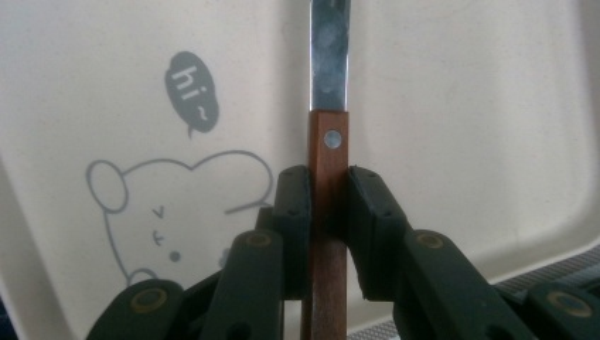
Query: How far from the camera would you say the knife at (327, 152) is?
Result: 86 mm
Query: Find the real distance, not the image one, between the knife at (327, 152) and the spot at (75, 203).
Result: 106 mm
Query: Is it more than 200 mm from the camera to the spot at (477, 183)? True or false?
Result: False
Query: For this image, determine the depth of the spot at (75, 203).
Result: 122 mm
